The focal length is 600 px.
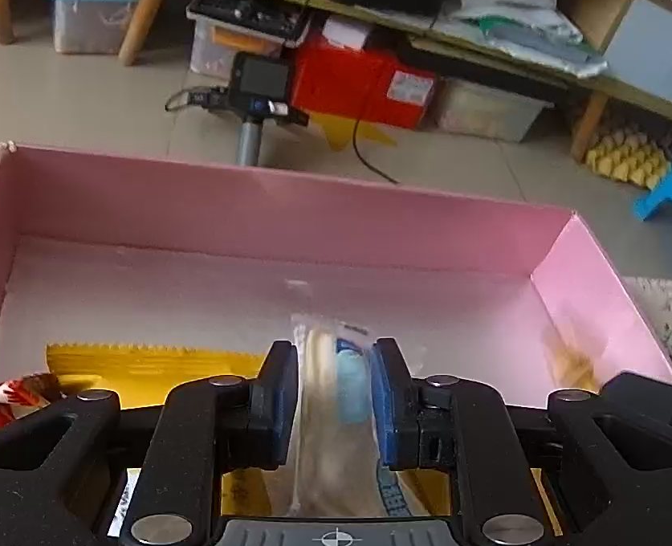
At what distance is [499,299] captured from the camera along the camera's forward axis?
0.277m

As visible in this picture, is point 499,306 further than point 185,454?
Yes

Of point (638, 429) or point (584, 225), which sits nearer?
point (638, 429)

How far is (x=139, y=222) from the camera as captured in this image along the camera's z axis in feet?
0.722

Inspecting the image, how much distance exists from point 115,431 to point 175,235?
0.145 meters

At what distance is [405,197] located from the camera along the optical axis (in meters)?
0.242

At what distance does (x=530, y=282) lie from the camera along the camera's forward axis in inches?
11.46

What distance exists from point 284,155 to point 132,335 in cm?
69.7

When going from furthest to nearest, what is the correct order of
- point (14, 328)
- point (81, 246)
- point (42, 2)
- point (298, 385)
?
point (42, 2) → point (81, 246) → point (14, 328) → point (298, 385)

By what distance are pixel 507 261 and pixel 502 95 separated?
32.87 inches

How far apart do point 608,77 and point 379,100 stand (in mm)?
430

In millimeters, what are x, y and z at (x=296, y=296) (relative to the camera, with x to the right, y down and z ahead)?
(-16, 10, 240)

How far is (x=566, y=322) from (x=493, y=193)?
29.38 inches

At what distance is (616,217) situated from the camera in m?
1.062

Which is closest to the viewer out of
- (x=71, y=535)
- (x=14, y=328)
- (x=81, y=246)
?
(x=71, y=535)

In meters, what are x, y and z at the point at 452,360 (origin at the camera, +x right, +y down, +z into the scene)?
(0.048, 0.037, 0.242)

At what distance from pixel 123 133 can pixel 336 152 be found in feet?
1.067

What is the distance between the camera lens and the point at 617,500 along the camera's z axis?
0.217 ft

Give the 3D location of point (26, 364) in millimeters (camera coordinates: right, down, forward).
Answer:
(-103, 32, 180)

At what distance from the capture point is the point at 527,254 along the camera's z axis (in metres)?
0.280

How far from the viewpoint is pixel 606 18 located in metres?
0.905

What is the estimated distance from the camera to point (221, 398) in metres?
0.104

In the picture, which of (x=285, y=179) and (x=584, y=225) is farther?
(x=584, y=225)
